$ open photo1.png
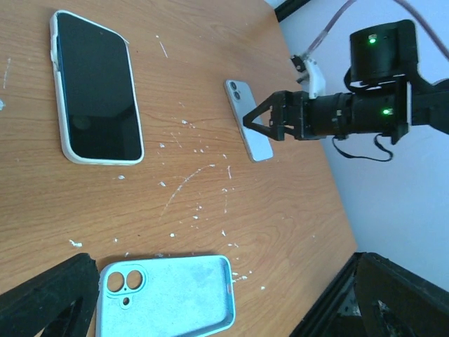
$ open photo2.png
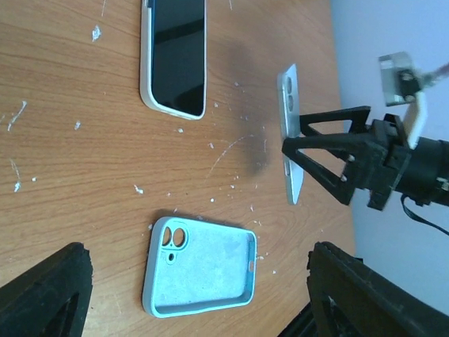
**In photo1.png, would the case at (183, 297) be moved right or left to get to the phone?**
Left.

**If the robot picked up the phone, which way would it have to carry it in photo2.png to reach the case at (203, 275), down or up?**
Down.

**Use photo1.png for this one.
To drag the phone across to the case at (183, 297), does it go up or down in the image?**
Down.

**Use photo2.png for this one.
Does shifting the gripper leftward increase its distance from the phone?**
No.

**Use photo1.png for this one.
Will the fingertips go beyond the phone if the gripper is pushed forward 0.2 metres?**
Yes.

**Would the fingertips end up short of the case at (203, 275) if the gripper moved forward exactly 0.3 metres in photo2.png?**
No.

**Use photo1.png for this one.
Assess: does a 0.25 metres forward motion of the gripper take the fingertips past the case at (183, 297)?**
Yes.

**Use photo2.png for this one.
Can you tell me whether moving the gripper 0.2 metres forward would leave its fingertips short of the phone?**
Yes.

